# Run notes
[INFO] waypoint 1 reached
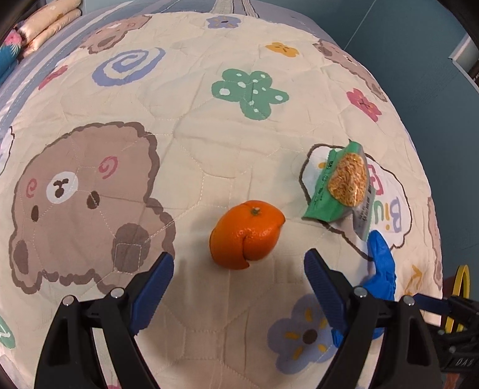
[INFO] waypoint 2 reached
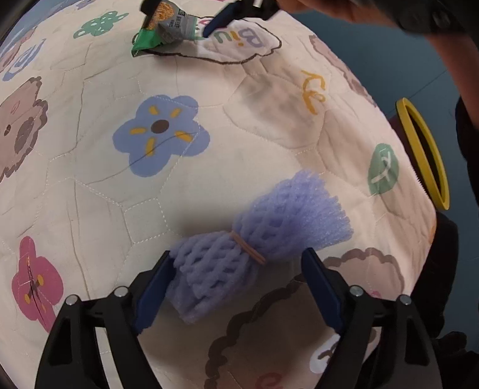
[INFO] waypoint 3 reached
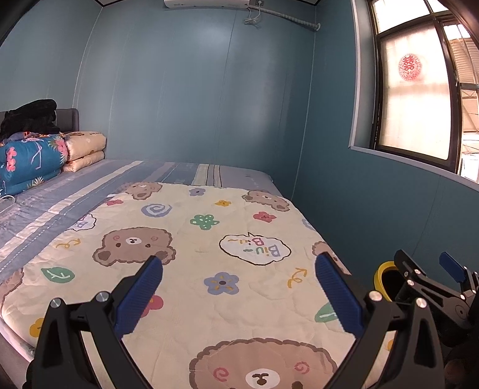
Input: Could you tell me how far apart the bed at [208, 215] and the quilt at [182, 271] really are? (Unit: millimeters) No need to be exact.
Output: 287 mm.
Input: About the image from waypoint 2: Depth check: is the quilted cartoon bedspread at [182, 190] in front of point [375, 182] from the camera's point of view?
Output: Yep.
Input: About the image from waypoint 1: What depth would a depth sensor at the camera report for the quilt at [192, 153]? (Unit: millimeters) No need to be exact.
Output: 171 mm.
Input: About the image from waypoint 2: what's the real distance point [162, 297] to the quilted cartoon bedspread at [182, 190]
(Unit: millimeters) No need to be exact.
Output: 71 mm.
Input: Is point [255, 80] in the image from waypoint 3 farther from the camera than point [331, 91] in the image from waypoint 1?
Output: Yep.
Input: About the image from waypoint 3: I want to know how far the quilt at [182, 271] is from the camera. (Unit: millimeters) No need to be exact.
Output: 402 mm.
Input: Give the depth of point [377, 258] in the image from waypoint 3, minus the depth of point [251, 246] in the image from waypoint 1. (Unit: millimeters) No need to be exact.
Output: 571 mm.
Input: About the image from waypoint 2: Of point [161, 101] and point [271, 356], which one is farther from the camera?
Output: Point [161, 101].
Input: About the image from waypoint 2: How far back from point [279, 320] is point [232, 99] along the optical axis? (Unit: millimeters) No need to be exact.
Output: 51 mm.
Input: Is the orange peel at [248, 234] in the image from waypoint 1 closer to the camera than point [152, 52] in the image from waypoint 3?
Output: Yep.
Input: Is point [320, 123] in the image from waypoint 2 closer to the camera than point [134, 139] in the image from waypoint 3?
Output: Yep.
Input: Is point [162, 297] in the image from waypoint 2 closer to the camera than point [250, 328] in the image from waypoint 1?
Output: Yep.
